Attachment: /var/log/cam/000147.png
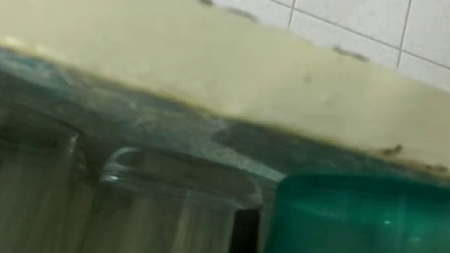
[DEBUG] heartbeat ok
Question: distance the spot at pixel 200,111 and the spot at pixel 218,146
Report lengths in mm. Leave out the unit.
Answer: 37

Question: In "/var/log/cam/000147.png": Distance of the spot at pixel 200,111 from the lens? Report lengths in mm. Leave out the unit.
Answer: 107

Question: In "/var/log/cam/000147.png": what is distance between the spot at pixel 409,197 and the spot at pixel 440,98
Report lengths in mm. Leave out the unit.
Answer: 26

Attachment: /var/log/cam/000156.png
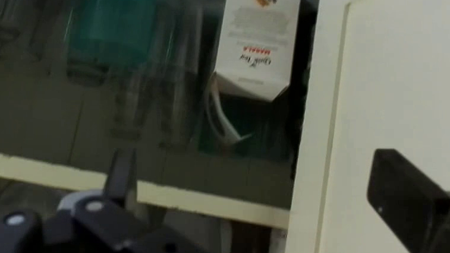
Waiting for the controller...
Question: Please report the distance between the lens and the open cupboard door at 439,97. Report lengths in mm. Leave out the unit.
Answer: 372

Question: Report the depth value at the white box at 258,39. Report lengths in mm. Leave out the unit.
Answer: 557

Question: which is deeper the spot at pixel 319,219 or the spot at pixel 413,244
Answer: spot at pixel 319,219

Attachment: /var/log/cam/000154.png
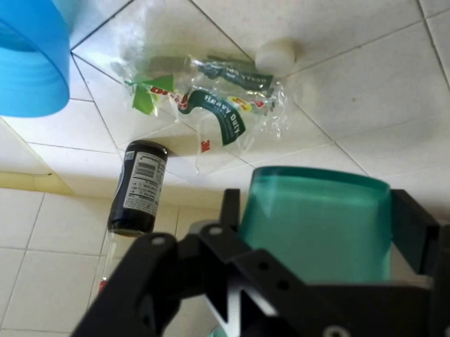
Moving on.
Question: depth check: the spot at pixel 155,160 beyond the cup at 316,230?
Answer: yes

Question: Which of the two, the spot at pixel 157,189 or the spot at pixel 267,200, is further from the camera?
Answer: spot at pixel 157,189

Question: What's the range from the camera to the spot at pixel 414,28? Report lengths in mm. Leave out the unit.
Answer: 199

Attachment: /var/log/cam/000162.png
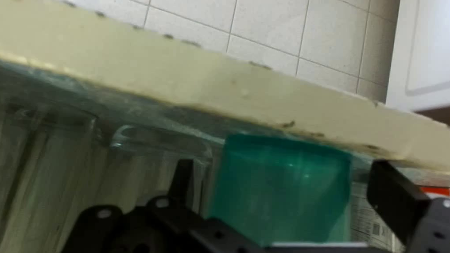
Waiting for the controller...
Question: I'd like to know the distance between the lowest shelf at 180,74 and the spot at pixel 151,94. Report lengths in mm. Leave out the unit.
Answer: 11

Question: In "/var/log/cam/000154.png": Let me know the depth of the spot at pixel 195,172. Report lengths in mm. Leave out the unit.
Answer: 442

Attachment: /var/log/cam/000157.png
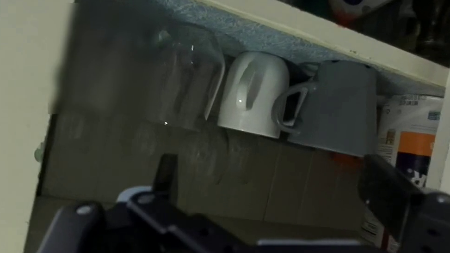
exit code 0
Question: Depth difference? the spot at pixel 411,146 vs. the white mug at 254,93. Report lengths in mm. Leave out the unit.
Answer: 71

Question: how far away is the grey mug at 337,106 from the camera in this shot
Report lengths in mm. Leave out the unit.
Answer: 384

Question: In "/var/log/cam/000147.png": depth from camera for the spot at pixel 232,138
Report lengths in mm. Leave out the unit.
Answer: 128

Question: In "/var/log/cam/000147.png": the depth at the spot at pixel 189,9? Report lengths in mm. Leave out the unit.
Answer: 106

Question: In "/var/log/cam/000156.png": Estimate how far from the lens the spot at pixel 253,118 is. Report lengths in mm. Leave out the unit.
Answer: 651

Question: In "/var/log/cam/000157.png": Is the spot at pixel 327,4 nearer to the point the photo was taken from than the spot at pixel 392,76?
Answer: no

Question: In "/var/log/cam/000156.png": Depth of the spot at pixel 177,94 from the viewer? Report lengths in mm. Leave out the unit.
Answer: 746

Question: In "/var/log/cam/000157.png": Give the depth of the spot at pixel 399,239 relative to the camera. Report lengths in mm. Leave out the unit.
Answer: 133

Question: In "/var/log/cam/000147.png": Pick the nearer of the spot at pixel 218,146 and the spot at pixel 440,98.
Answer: spot at pixel 440,98

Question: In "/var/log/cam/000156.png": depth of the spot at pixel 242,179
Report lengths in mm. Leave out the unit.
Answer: 805

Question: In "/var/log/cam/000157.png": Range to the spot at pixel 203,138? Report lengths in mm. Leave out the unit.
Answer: 603

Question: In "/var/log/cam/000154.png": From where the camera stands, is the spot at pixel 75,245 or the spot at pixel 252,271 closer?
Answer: spot at pixel 252,271

